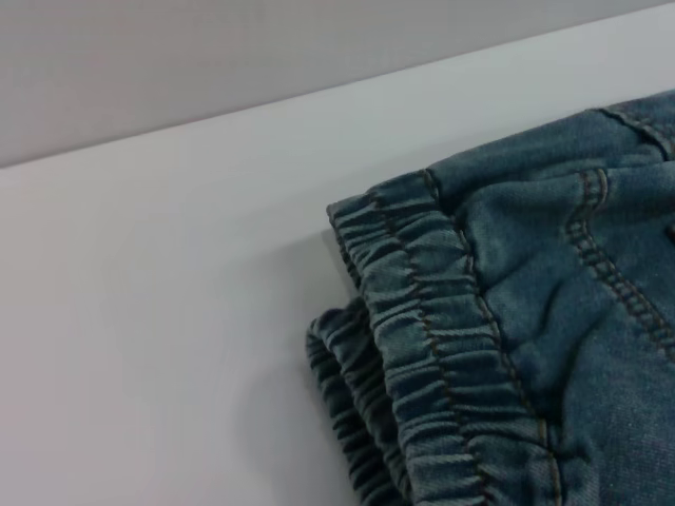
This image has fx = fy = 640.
Measured from the camera, the closer of the surface at (430,33) and the surface at (115,64) is the surface at (115,64).
Taking depth into account, the surface at (23,190) and the surface at (441,101) are 20.9 centimeters apart.
In this image, the depth of the surface at (613,28) is roughly 35.8 centimeters.
Checking the surface at (23,190) against the surface at (158,468), the one with less depth is the surface at (158,468).
The surface at (455,246) lies at roughly 21.3 centimeters from the camera.
The image puts the surface at (441,101) at a depth of 33.1 centimeters.
Between the surface at (455,246) and the surface at (158,468), the distance is 12.8 centimeters.
